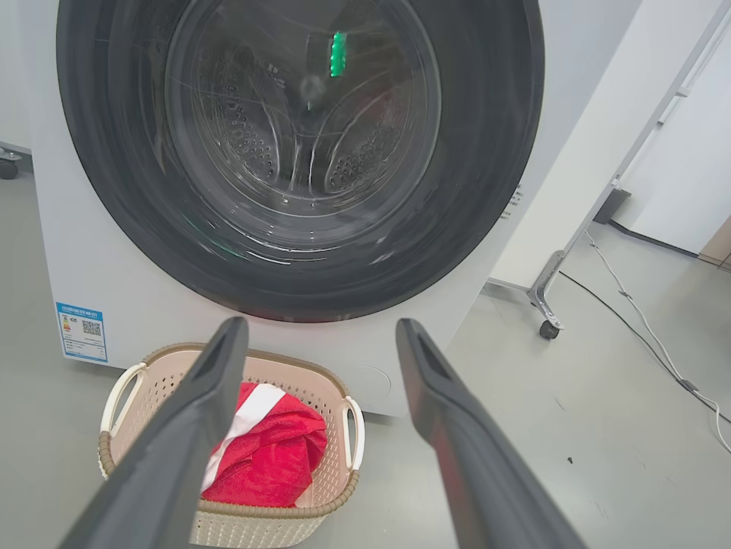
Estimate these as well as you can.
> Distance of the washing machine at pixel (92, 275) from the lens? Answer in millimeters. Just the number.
470
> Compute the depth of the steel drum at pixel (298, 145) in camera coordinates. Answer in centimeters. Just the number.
45.1
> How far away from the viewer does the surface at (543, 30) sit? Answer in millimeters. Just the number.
353
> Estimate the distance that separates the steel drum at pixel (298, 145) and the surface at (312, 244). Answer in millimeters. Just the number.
120
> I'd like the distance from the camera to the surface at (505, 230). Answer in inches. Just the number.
19.3
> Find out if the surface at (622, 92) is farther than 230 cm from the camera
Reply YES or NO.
NO
